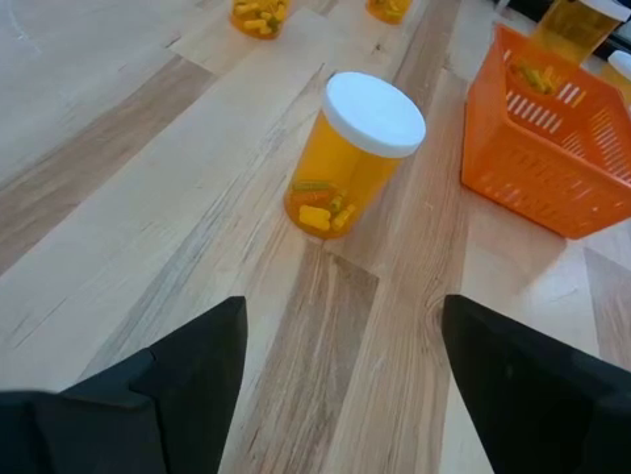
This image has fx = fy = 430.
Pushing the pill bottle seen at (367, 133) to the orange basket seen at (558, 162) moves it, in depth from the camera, farther
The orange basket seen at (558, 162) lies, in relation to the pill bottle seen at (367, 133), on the right side of it in the image.
